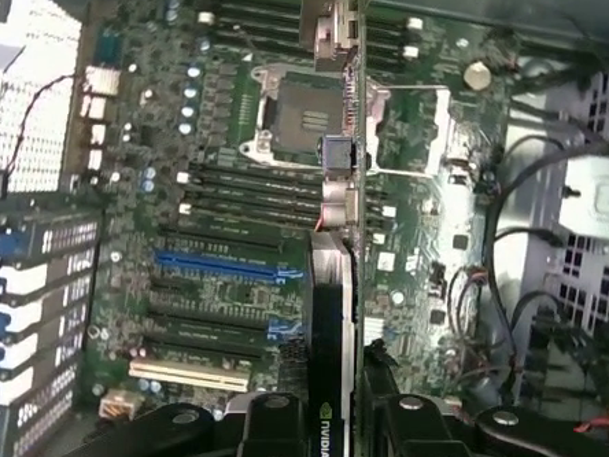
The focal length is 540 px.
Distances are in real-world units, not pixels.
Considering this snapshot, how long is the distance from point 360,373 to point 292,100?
0.940 feet

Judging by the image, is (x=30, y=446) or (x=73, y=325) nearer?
(x=30, y=446)

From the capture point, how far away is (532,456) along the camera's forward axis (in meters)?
0.092

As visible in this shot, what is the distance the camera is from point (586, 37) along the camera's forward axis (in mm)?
383

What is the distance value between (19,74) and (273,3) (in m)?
0.189

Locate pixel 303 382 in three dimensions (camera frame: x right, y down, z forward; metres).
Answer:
(0.000, 0.036, 0.130)

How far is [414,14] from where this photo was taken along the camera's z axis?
38.5 cm

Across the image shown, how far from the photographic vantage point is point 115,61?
38.5cm

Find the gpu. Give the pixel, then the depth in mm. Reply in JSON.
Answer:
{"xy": [332, 330], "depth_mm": 136}

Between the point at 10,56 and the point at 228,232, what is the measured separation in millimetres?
190

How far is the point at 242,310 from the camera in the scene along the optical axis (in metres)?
0.405

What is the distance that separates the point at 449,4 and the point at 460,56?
0.041m

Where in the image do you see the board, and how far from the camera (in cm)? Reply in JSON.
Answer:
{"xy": [144, 95], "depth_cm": 38.9}

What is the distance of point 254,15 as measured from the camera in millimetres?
384

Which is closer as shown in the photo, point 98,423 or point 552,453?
point 552,453

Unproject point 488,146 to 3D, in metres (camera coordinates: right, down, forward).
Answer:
(0.137, -0.061, 0.397)

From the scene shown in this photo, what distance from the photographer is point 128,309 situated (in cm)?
40.4

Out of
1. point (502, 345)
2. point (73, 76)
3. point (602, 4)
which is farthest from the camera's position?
point (502, 345)

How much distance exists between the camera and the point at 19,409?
0.314 m
